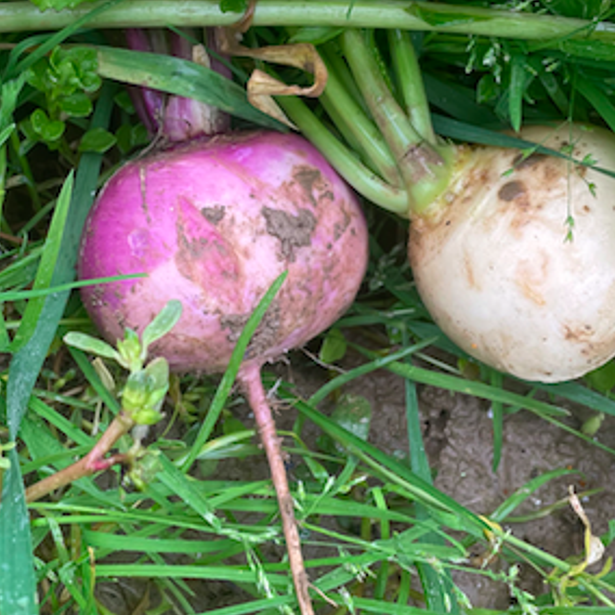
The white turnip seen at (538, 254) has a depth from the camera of 36 centimetres.
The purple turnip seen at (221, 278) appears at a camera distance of 36 centimetres.
